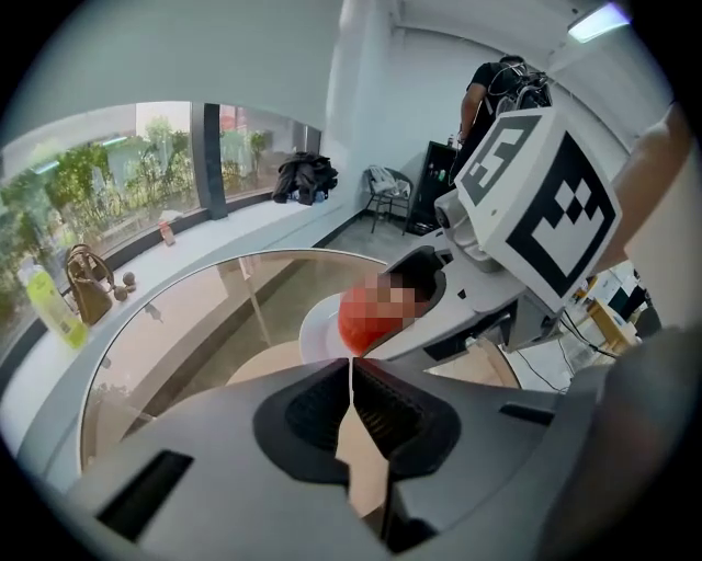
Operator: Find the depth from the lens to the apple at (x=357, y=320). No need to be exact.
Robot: 0.15m
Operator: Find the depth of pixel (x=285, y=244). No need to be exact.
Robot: 0.85m
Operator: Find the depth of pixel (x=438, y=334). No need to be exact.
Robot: 0.09m
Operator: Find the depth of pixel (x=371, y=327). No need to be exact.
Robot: 0.14m
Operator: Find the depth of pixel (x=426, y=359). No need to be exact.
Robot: 0.10m
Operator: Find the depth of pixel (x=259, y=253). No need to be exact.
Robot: 0.35m
